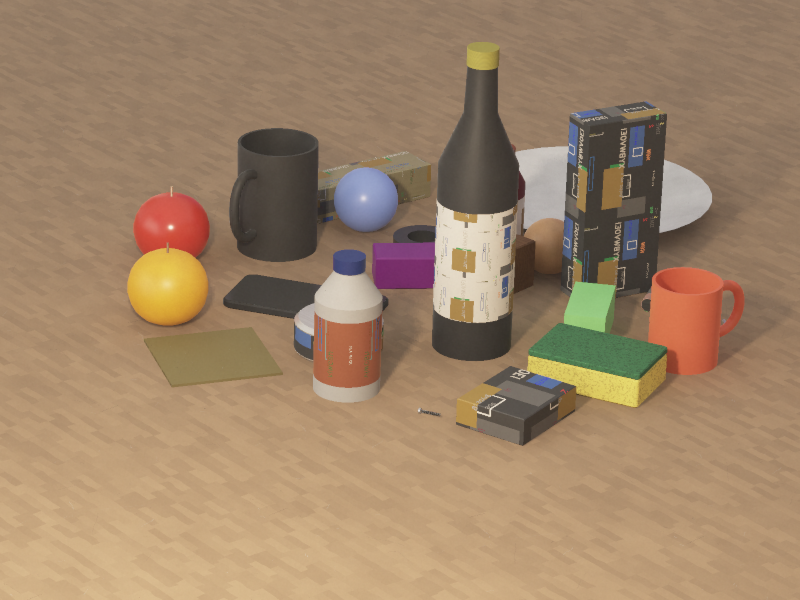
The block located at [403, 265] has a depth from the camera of 3.13 meters.
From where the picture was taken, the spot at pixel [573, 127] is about 3.07 meters away.
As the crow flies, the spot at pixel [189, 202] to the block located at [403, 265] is 0.23 meters.
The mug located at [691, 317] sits 2.95 meters from the camera.
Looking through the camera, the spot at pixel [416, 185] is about 3.35 meters away.
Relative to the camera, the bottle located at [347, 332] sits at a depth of 2.87 meters.
